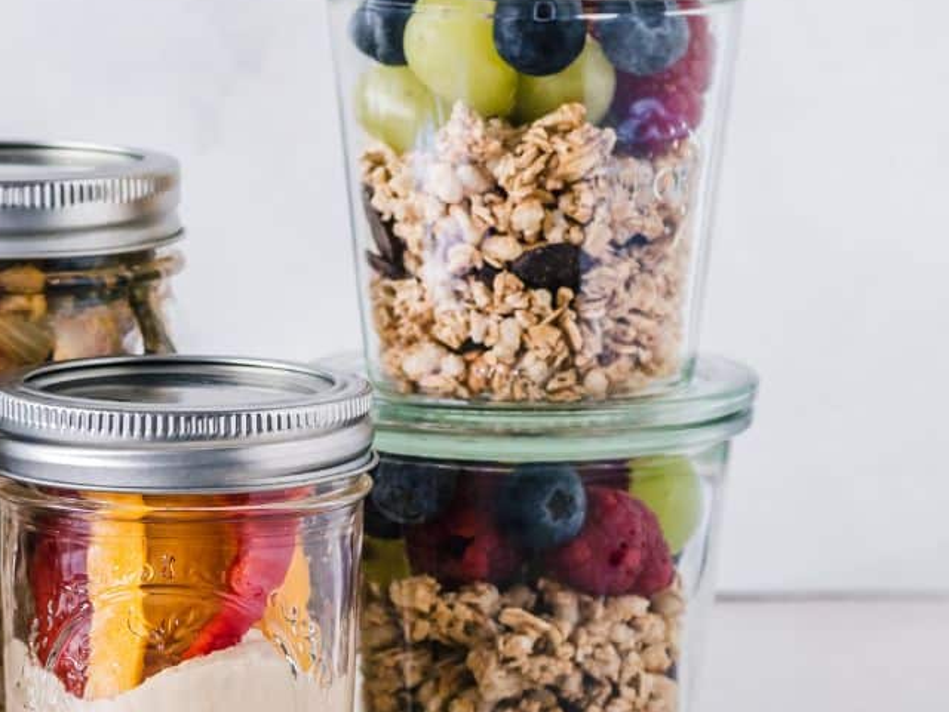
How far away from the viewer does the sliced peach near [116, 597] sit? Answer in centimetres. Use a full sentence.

Looking through the camera, the sliced peach near [116, 597] is about 86.0 centimetres away.

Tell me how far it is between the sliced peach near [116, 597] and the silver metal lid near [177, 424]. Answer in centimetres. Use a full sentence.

The segment joining the sliced peach near [116, 597] and the silver metal lid near [177, 424] has a length of 4.3 centimetres.

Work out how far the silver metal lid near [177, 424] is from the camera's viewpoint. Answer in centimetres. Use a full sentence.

The silver metal lid near [177, 424] lies at roughly 85.0 centimetres from the camera.

